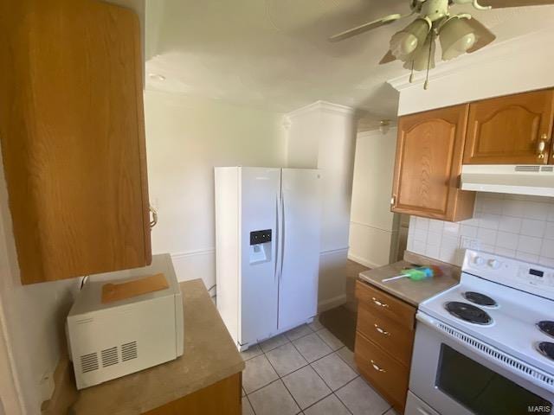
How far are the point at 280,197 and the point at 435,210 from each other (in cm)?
117

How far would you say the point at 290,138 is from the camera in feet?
9.50

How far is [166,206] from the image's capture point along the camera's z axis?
2.33 m

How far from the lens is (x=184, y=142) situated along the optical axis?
7.68ft

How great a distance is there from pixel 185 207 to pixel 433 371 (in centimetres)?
235

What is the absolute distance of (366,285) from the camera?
66.1 inches

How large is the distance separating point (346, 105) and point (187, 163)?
1800 mm

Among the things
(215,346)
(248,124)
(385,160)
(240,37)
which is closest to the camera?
(215,346)

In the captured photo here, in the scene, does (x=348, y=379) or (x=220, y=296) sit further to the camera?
(x=220, y=296)

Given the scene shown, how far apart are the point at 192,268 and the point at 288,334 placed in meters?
1.23

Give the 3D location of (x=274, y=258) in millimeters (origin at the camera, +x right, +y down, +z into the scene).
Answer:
(-20, 463, 2100)

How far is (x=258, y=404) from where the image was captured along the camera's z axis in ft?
5.37

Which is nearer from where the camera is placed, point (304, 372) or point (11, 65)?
point (11, 65)

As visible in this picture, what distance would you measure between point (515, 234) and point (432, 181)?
57 centimetres

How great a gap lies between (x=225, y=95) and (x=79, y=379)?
222 cm

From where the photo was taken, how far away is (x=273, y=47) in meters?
1.37

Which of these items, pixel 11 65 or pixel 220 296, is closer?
pixel 11 65

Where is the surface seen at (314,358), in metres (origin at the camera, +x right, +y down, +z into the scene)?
(0.33, 1.34, 2.04)

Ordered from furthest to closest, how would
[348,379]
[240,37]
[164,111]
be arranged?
[164,111] → [348,379] → [240,37]

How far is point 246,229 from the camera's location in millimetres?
1933

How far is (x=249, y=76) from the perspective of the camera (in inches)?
70.5

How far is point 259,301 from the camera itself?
207cm

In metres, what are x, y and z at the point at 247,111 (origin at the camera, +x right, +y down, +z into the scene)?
(-0.34, -1.11, 2.63)
